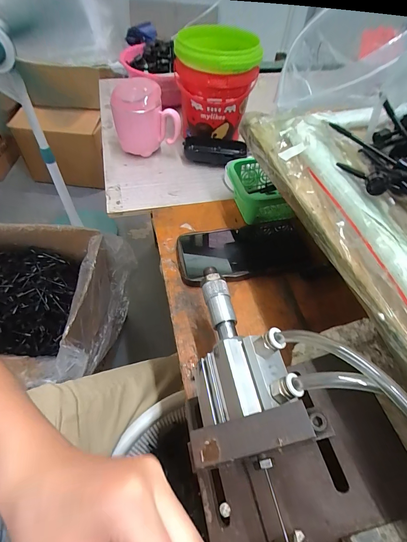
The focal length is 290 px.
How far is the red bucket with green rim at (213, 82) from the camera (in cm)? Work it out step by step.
Opposite edges: (218, 24), (218, 139)
Actual size ≈ 19.8 cm
Size in the image = 139 − 24 = 115 px
Distance = focal length × actual size / size in the image = 290 × 19.8 / 115 = 49.9 cm
